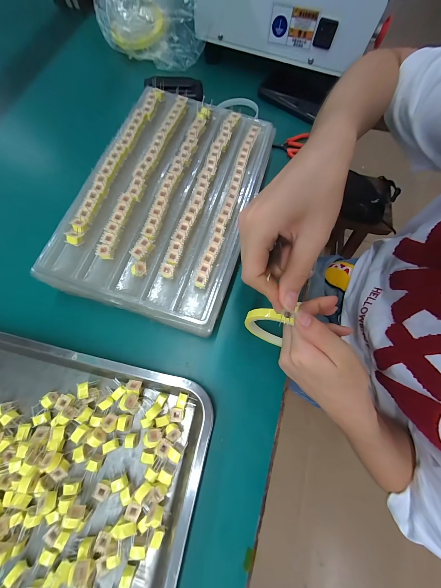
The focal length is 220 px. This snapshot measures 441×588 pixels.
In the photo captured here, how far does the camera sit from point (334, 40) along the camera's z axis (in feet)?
1.204

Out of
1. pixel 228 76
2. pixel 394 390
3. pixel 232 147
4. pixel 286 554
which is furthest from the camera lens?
pixel 286 554

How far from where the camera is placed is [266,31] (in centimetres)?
50.6

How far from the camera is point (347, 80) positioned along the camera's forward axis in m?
0.236

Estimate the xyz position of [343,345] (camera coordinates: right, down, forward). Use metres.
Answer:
(0.114, 0.047, 0.207)

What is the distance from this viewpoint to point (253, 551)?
0.239m

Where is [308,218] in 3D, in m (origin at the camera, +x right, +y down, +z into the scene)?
(0.065, -0.056, 0.167)

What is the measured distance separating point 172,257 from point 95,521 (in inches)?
11.72

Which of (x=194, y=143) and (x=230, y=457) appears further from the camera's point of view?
(x=194, y=143)

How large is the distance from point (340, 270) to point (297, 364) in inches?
12.99

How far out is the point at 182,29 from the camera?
16.79 inches

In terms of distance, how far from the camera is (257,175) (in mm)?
309

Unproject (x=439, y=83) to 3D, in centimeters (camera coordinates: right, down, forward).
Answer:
(21.5, -20.7, 22.1)

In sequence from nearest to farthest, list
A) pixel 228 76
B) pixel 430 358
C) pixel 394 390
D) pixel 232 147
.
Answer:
pixel 430 358 < pixel 394 390 < pixel 232 147 < pixel 228 76

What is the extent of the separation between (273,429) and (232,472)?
0.067 m

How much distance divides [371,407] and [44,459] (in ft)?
1.122

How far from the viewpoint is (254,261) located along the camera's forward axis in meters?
0.173

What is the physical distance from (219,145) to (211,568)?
498 millimetres

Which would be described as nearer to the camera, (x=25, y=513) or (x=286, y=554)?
(x=25, y=513)

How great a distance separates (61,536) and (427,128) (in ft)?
1.796

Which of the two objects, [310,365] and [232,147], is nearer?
[310,365]

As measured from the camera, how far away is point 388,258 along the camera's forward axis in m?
0.350

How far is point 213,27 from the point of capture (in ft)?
1.677
